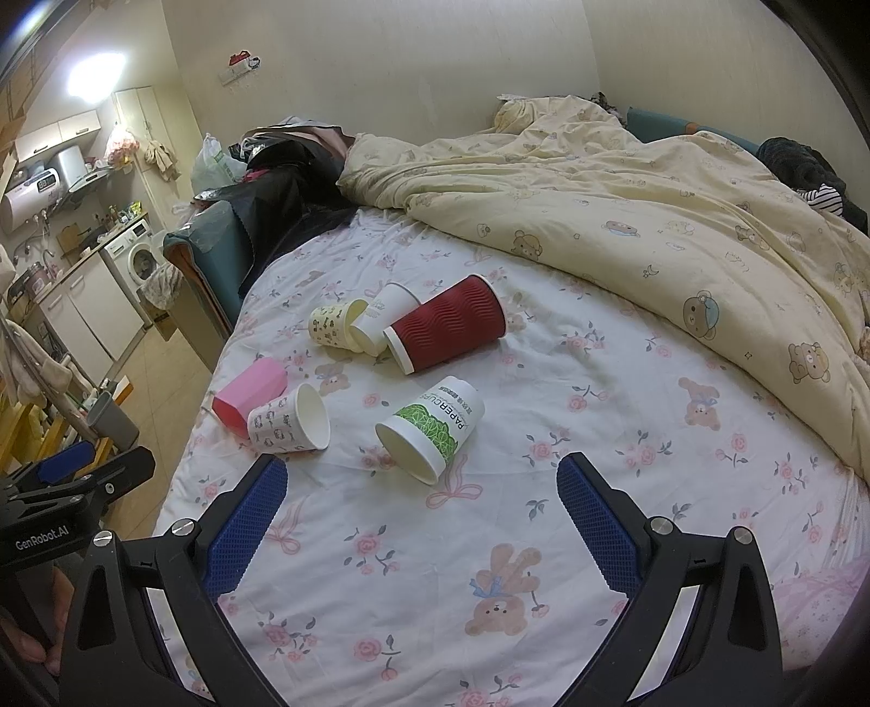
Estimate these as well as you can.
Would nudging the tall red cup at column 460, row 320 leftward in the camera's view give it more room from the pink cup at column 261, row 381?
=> no
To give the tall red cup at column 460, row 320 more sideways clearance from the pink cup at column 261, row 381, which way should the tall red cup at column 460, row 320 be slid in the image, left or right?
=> right
